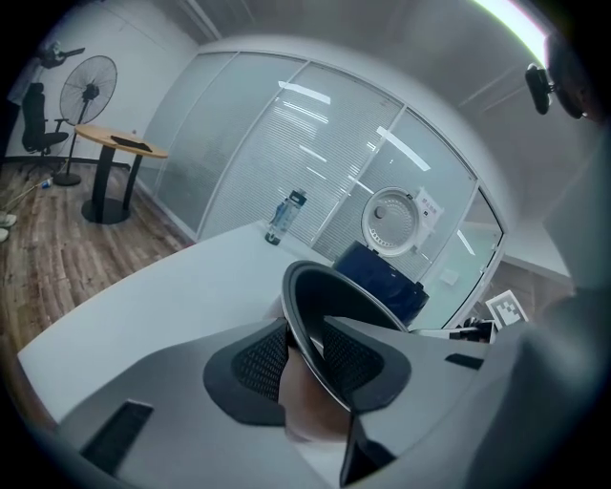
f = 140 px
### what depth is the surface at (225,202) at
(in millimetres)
Its depth is about 1285 mm.

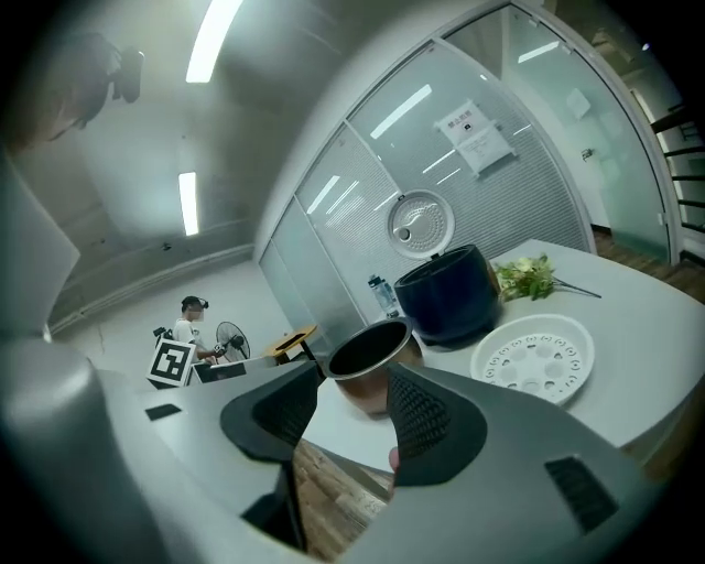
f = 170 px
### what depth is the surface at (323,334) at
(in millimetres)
Its depth is about 2779 mm.

